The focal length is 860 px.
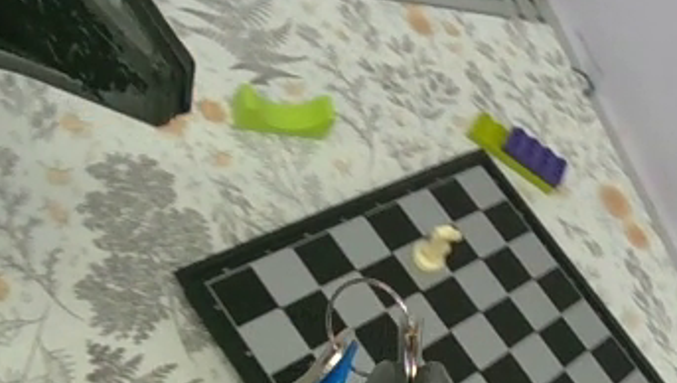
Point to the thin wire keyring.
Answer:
[370, 308]

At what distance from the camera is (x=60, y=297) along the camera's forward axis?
0.522 m

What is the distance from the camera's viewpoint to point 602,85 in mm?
924

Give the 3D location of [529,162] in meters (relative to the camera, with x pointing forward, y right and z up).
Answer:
(0.763, 0.174, 0.025)

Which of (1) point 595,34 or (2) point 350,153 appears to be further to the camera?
(1) point 595,34

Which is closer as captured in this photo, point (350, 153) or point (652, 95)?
point (350, 153)

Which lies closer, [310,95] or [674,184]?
[310,95]

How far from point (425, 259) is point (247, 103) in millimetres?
177

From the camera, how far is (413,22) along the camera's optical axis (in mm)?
840

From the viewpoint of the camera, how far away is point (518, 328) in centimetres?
63.2

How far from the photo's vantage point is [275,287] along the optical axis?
56.6 cm

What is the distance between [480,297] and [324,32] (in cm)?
28.3

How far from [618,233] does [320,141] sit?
30.3cm

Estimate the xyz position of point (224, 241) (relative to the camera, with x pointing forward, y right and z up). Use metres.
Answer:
(0.595, -0.077, -0.035)

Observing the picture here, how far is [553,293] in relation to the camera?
673mm

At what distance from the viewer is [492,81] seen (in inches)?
33.04

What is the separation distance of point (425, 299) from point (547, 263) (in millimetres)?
135

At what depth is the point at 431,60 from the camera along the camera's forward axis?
2.678 ft
